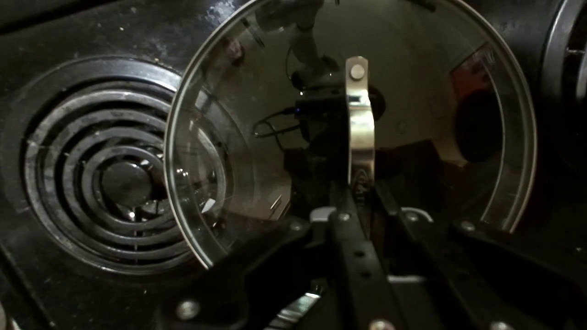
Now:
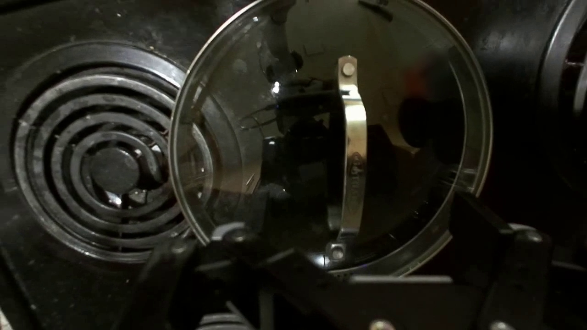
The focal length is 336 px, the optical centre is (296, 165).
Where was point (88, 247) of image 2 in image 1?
[104, 262]
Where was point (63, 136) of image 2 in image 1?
[73, 154]
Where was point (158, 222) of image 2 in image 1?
[173, 232]
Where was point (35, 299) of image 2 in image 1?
[54, 316]
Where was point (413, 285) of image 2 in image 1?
on the gripper
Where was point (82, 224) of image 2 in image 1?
[97, 239]
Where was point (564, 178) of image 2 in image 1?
[568, 164]
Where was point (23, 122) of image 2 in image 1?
[31, 142]
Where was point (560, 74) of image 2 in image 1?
[561, 63]
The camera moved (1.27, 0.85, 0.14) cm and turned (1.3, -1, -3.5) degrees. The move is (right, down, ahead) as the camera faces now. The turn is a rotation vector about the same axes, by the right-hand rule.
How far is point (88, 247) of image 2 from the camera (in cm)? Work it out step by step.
Same point in image 1: (104, 262)
Lens distortion: small
Without the rotation = (104, 262) rotated by (-1.3, 1, 3.5) degrees = (105, 258)
Disparity in x = 105 - 88 = 17 px
Pixels from centre = 105 - 296 = -191 px
Depth = (focal length × move right - pixels from centre × move ahead) / disparity = (336 × 1.27 - (-191) × 0.14) / 17 = (426.72 - (-26.74)) / 17 = 453.46 / 17 = 26.7 cm
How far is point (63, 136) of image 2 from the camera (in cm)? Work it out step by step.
Same point in image 1: (73, 154)
Lens distortion: small
Without the rotation = (73, 154) rotated by (-1.3, 1, 3.5) degrees = (82, 148)
Disparity in x = 82 - 63 = 19 px
Pixels from centre = 82 - 296 = -214 px
Depth = (focal length × move right - pixels from centre × move ahead) / disparity = (336 × 1.27 - (-214) × 0.14) / 19 = (426.72 - (-29.96)) / 19 = 456.68 / 19 = 24.0 cm
